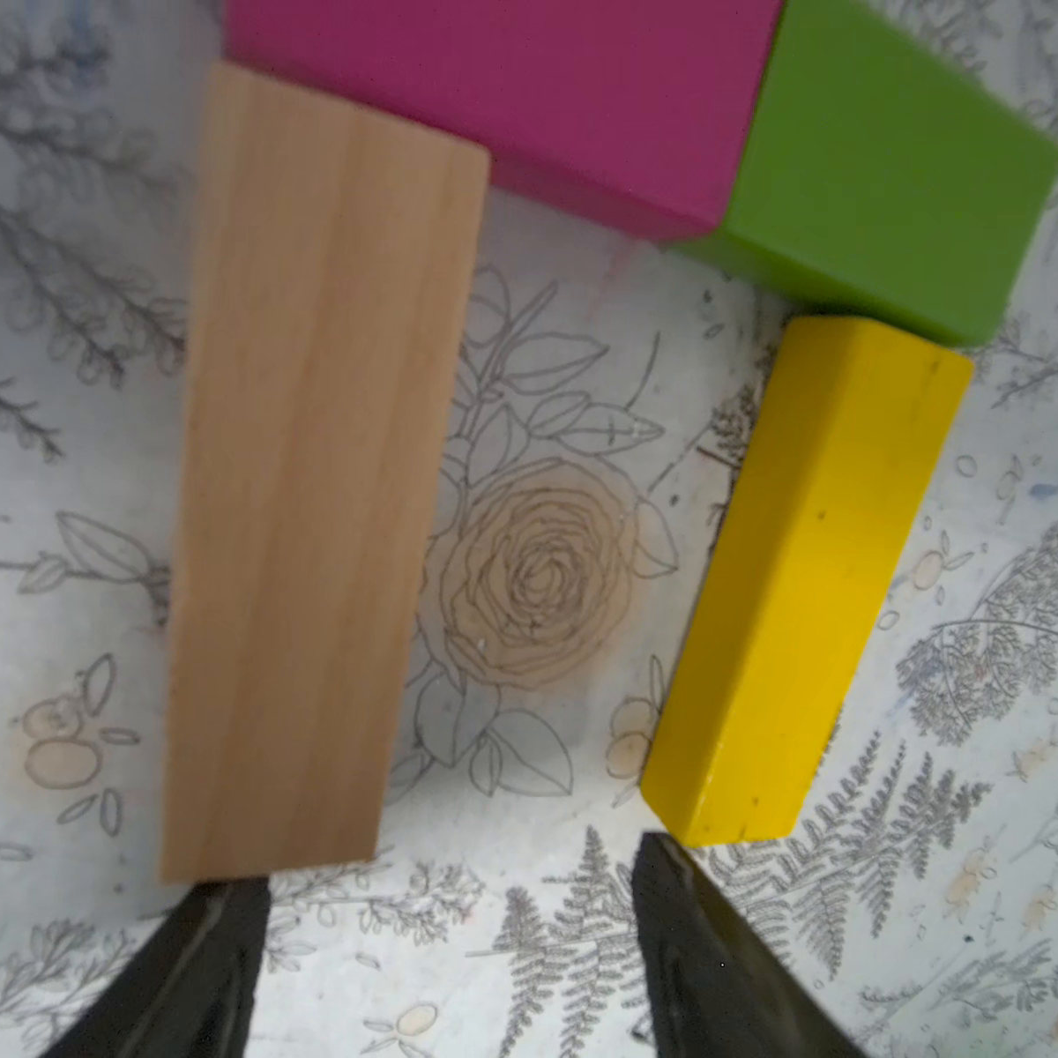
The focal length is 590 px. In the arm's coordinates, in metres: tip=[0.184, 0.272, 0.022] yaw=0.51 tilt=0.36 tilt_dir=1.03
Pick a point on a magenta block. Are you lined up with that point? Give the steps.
Magenta block: pixel (605, 93)
Going straight down, the gripper lands at: (434, 808)
Gap right in the picture ≈ 0.016 m
Gap up in the picture ≈ 0.100 m
Picture right, in the arm's axes = (cos(yaw), sin(yaw)) = (cos(0.51), sin(0.51)) = (0.873, 0.488)
Picture up, in the arm's axes = (-sin(yaw), cos(yaw)) = (-0.488, 0.873)
Move = gap right × picture right + gap up × picture up = 0.016 × (0.873, 0.488) + 0.100 × (-0.488, 0.873) = (-0.035, 0.095) m
Target = tip + move = (0.184, 0.272) + (-0.035, 0.095) = (0.149, 0.367) m
Length of the move = √((-0.035)² + 0.095²) = 0.101 m
Lined up (within 0.02 m)? 0.101 ≥ 0.02, so no
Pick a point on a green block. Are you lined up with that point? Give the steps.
Green block: pixel (893, 185)
Going straight down, the gripper lands at: (434, 808)
Gap right in the picture ≈ 0.064 m
Gap up in the picture ≈ 0.096 m
Picture right, in the arm's axes = (cos(yaw), sin(yaw)) = (cos(0.51), sin(0.51)) = (0.873, 0.488)
Picture up, in the arm's axes = (-sin(yaw), cos(yaw)) = (-0.488, 0.873)
Move = gap right × picture right + gap up × picture up = 0.064 × (0.873, 0.488) + 0.096 × (-0.488, 0.873) = (0.009, 0.115) m
Target = tip + move = (0.184, 0.272) + (0.009, 0.115) = (0.193, 0.387) m
Length of the move = √(0.009² + 0.115²) = 0.115 m
Lined up (within 0.02 m)? 0.115 ≥ 0.02, so no
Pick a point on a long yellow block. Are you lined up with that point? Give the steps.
Long yellow block: pixel (863, 387)
Going straight down, the gripper lands at: (434, 808)
Gap right in the picture ≈ 0.066 m
Gap up in the picture ≈ 0.069 m
Picture right, in the arm's axes = (cos(yaw), sin(yaw)) = (cos(0.51), sin(0.51)) = (0.873, 0.488)
Picture up, in the arm's axes = (-sin(yaw), cos(yaw)) = (-0.488, 0.873)
Move = gap right × picture right + gap up × picture up = 0.066 × (0.873, 0.488) + 0.069 × (-0.488, 0.873) = (0.024, 0.092) m
Target = tip + move = (0.184, 0.272) + (0.024, 0.092) = (0.208, 0.364) m
Length of the move = √(0.024² + 0.092²) = 0.095 m
Lined up (within 0.02 m)? 0.095 ≥ 0.02, so no
